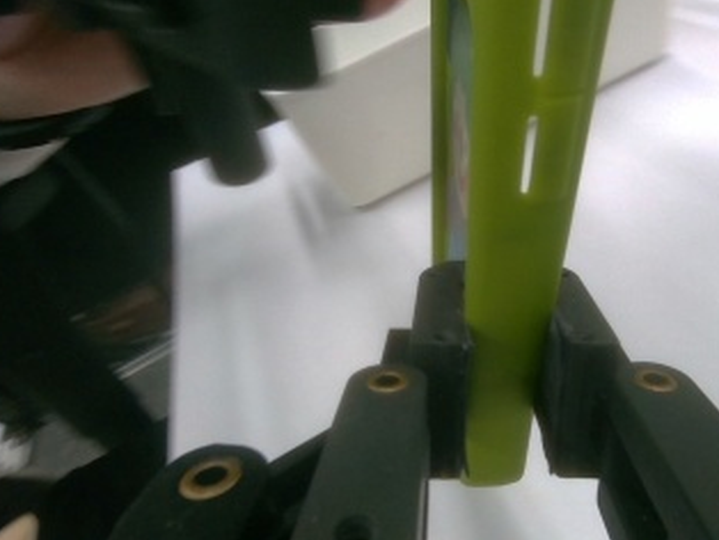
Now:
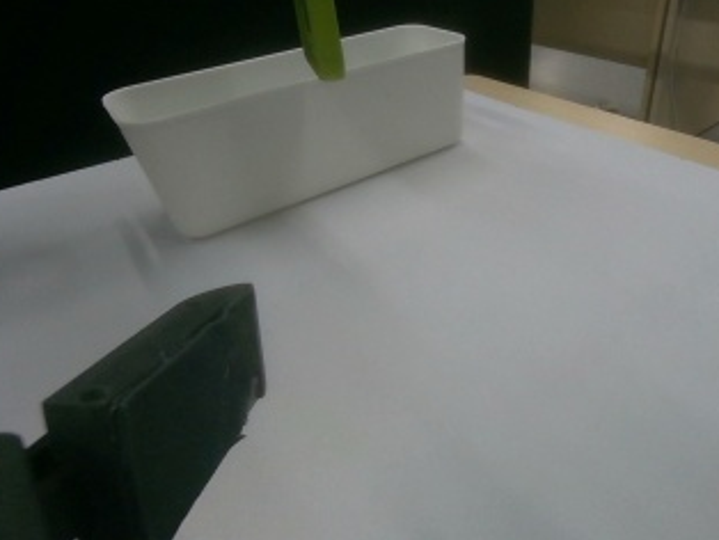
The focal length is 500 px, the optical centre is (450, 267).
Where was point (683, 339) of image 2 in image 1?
out of view
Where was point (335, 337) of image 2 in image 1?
hidden
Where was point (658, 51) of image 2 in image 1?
out of view
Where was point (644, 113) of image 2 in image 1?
out of view
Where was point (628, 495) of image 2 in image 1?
out of view
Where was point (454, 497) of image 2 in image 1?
out of view
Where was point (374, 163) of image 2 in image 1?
hidden
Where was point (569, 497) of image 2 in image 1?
out of view
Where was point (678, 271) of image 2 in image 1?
out of view
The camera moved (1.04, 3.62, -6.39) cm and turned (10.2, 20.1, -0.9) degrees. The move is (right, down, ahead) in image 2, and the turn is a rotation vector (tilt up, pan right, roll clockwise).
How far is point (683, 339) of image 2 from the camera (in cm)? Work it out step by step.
In image 1: out of view, so can't triangulate
Estimated depth ≈ 26.2 cm
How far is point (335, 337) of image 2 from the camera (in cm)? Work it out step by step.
In image 1: hidden, so can't triangulate
Estimated depth ≈ 27.9 cm
